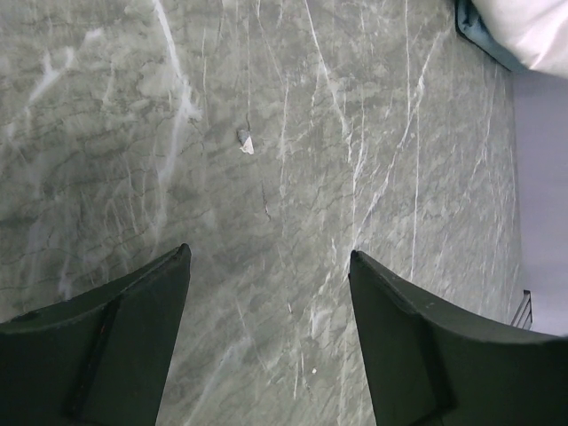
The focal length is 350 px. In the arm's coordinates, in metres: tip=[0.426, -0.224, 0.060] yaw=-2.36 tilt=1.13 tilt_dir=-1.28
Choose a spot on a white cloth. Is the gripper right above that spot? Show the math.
White cloth: pixel (529, 27)
Going straight down, the gripper lands at: (212, 251)
Gap right in the image ≈ 0.371 m
Gap up in the image ≈ 0.247 m
Image right, in the arm's axes = (cos(yaw), sin(yaw)) = (cos(-2.36), sin(-2.36)) = (-0.710, -0.704)
Image up, in the arm's axes = (-sin(yaw), cos(yaw)) = (0.704, -0.710)
Move = gap right * image right + gap up * image up = 0.371 * (-0.710, -0.704) + 0.247 * (0.704, -0.710) = (-0.090, -0.437) m
Target = tip + move = (0.426, -0.224) + (-0.090, -0.437) = (0.336, -0.661) m
Length of the move = sqrt((-0.090)^2 + (-0.437)^2) = 0.446 m
Lined up (within 0.02 m)? 0.446 >= 0.02, so no
